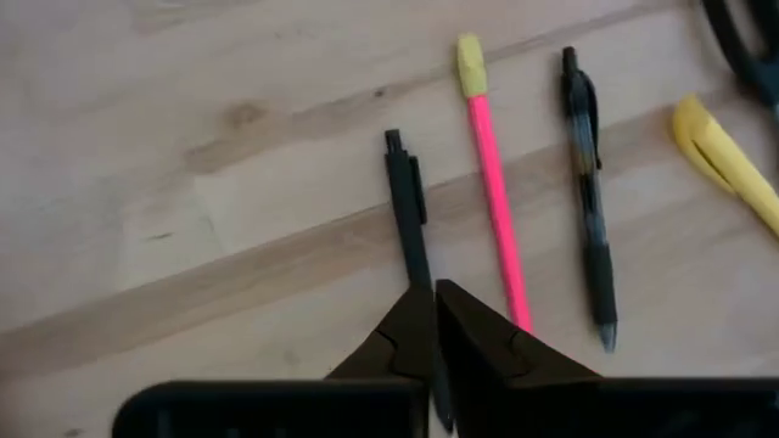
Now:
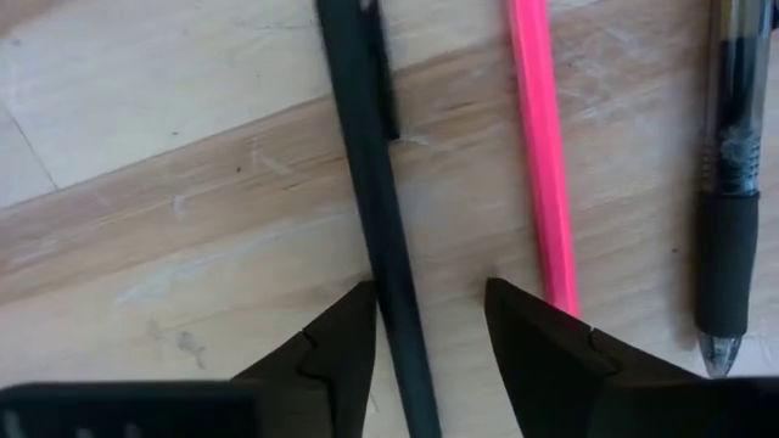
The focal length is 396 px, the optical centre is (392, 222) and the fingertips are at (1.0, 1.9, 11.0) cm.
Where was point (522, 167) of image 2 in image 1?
[491, 235]
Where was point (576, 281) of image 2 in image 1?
[527, 301]
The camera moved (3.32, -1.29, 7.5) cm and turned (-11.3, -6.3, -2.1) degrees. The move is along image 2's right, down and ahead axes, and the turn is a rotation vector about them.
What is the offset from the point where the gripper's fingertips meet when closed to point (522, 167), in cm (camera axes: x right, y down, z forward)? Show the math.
Same point in image 1: (491, 235)
Lens distortion: small
Without the rotation = (491, 235) rotated by (11.3, 6.3, 2.1) degrees = (541, 160)
Disparity in x = 541 - 522 = 19 px
Pixels from centre = 541 - 392 = 149 px
Depth = (focal length * move right - pixels from centre * move ahead) / disparity = (396 * 3.32 - 149 * 7.5) / 19 = (1314.72 - 1117.5) / 19 = 197.22 / 19 = 10.4 cm
Right of the camera = (x - centre x) * depth / focal length = (522 - 392) * 10.4 / 396 = 3.4 cm
Down from the camera = (y - centre y) * depth / focal length = (167 - 222) * 10.4 / 396 = -1.4 cm
Offset = (right, down, depth) - fingertips = (3.4, -1.4, 10.4) - (1.0, 1.9, 11.0) = (2.4, -3.3, -0.6) cm
Between the fingers? no
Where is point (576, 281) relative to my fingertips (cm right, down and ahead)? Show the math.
Same point in image 1: (527, 301)
Lens distortion: small
Without the rotation = (527, 301) rotated by (11.3, 6.3, 2.1) degrees = (573, 229)
Disparity in y = 229 - 281 = -52 px
Pixels from centre = 229 - 222 = 7 px
Depth = (focal length * move down - pixels from centre * move ahead) / disparity = (396 * (-1.29) - 7 * 7.5) / (-52) = (-510.84 - 52.5) / (-52) = -563.34 / (-52) = 10.8 cm
Right of the camera = (x - centre x) * depth / focal length = (576 - 392) * 10.8 / 396 = 5.0 cm
Down from the camera = (y - centre y) * depth / focal length = (281 - 222) * 10.8 / 396 = 1.6 cm
Offset = (right, down, depth) - fingertips = (5.0, 1.6, 10.8) - (1.0, 1.9, 11.0) = (4.0, -0.3, -0.2) cm
Between the fingers? maybe
